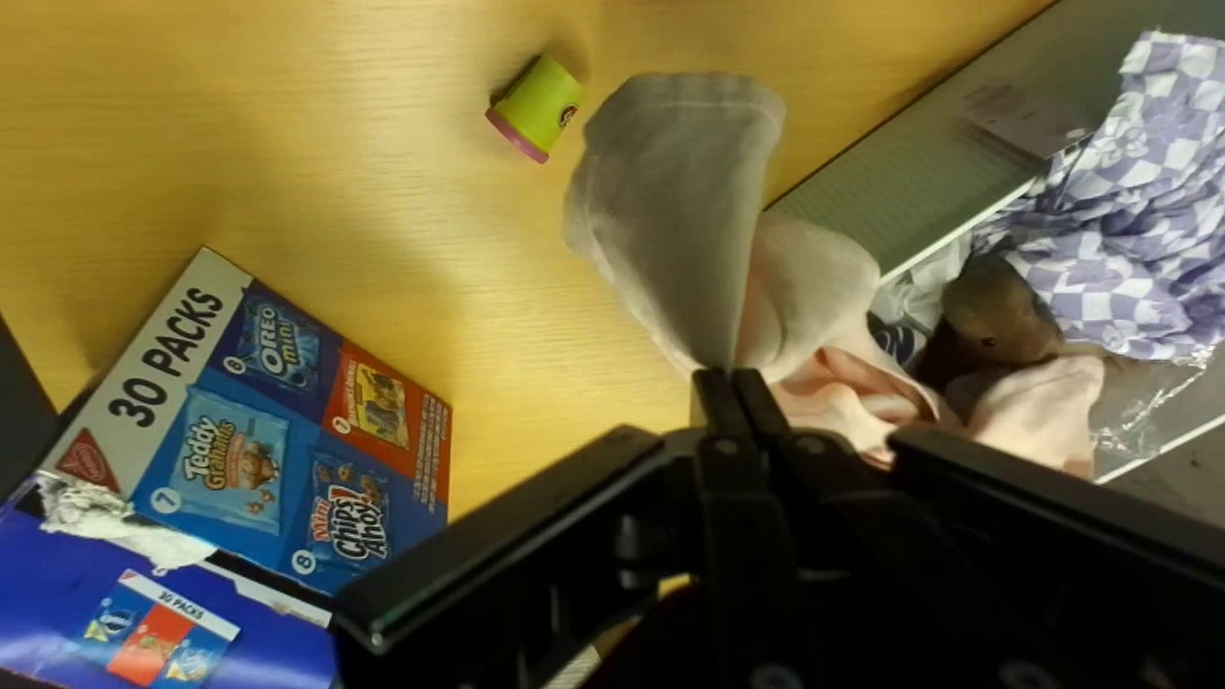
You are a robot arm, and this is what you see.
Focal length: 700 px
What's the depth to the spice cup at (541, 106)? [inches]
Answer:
17.7 in
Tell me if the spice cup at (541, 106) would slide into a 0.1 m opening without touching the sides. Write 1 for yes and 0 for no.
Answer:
1
